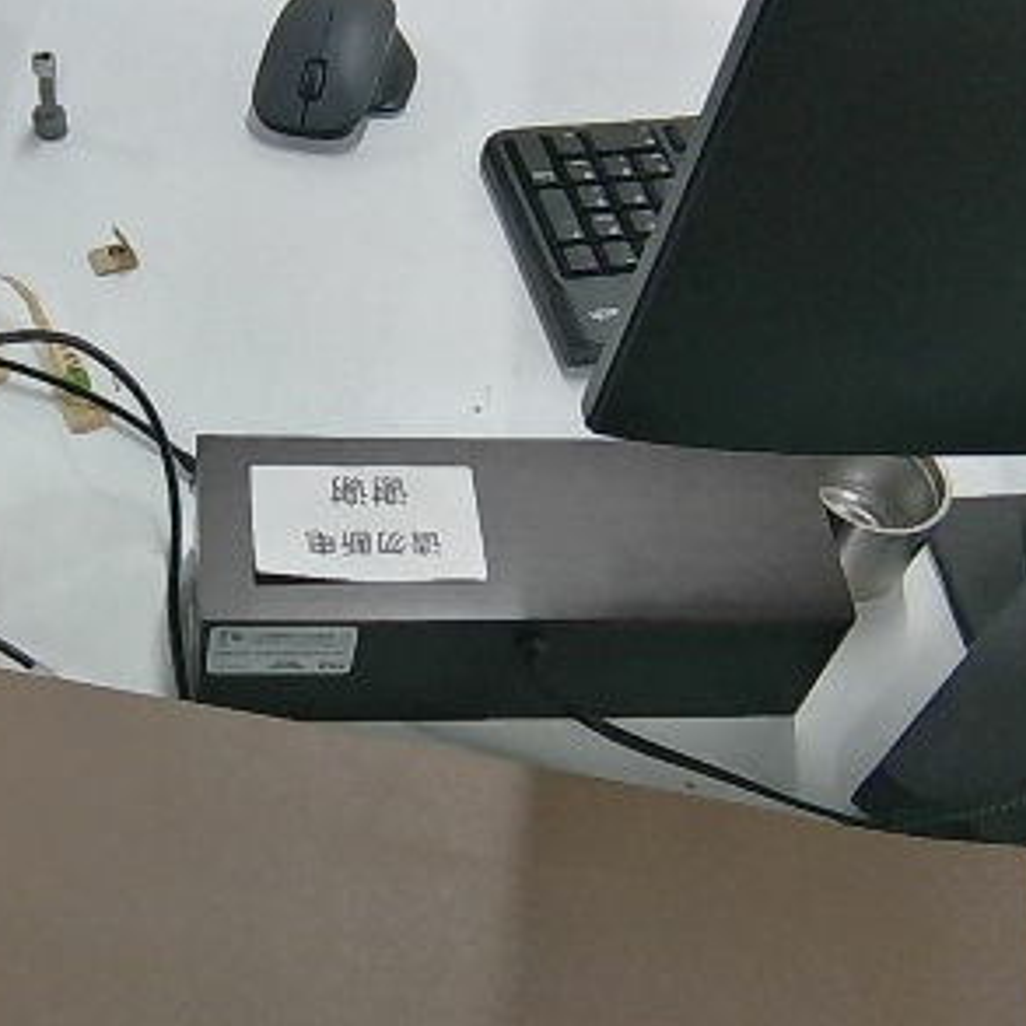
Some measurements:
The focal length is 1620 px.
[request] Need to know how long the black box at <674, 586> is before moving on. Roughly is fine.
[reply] Around 226 millimeters long.
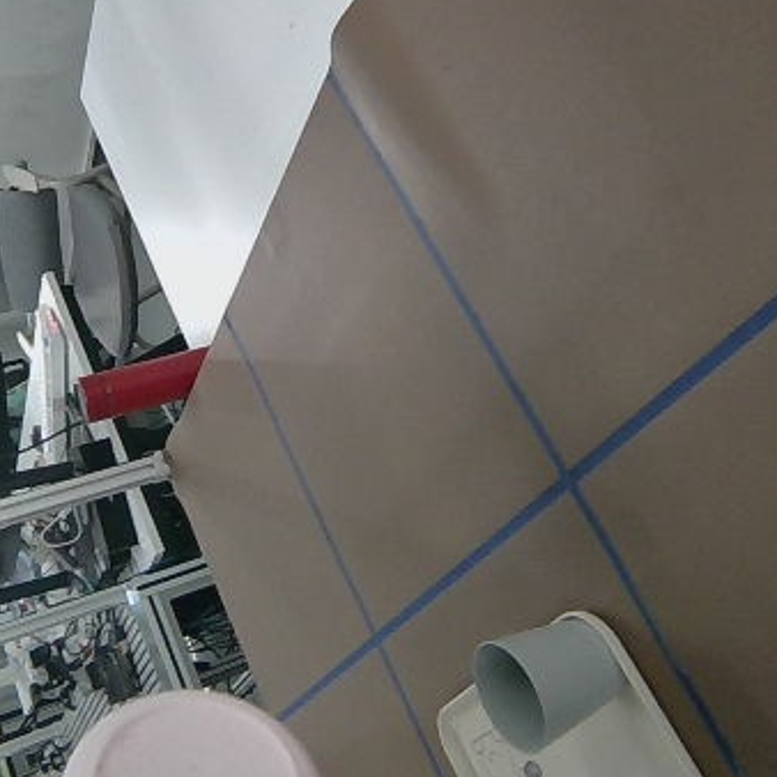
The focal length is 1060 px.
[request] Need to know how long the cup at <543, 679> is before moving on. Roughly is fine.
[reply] Around 97 millimeters long.
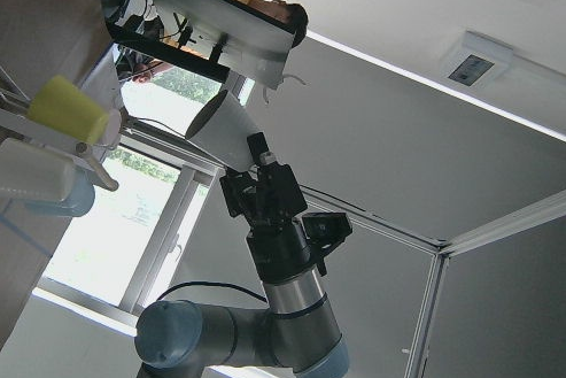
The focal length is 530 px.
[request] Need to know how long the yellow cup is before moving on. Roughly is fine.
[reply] Around 91 millimeters long.
